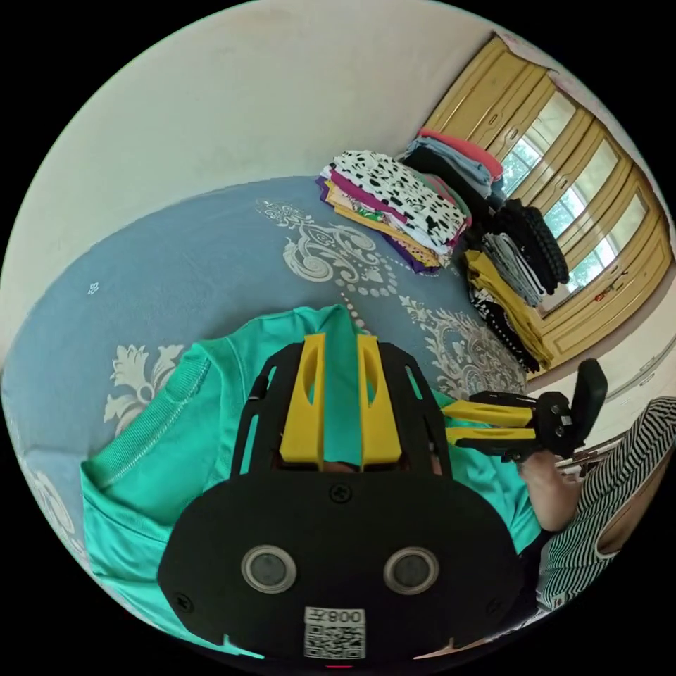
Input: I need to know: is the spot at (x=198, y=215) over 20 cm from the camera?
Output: yes
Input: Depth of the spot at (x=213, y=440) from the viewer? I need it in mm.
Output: 232 mm
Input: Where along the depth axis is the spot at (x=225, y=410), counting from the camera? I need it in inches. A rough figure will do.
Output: 10 in
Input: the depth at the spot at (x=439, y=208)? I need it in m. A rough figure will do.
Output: 0.65 m
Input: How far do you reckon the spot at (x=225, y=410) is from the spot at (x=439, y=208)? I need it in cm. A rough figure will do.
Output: 97 cm
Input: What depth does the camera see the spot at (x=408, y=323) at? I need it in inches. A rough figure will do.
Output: 20 in
